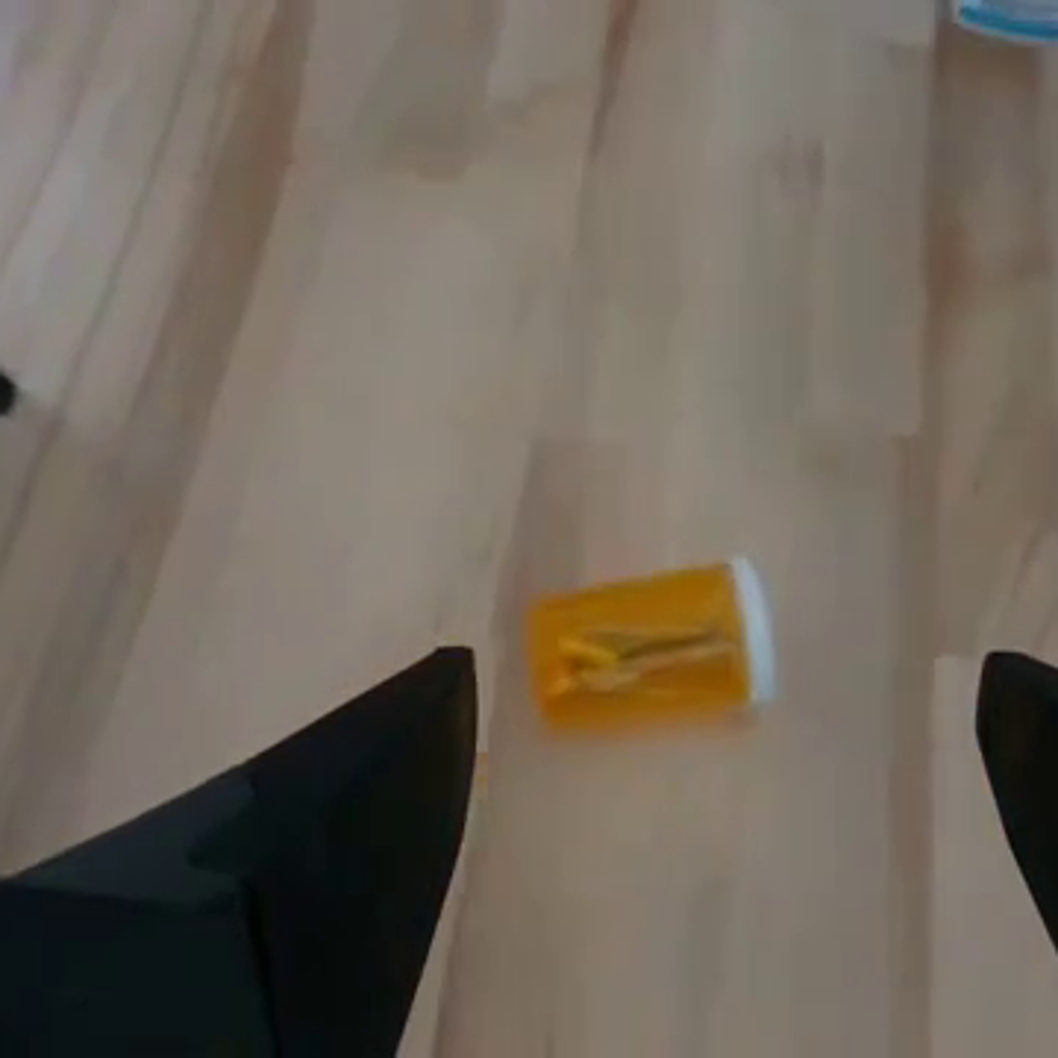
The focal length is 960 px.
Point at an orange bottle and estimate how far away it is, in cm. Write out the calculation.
Pixel: (656, 645)
Opposite edges: (534, 677), (771, 631)
Size in the image = √((771 - 534)² + (677 - 631)²) = 241 px
Real size ≈ 6.9 cm
Distance = focal length × real size / size in the image = 960 × 6.9 / 241 = 27.5 cm
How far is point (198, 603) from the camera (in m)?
0.300
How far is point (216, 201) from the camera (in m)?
0.356
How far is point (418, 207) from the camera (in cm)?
36.1
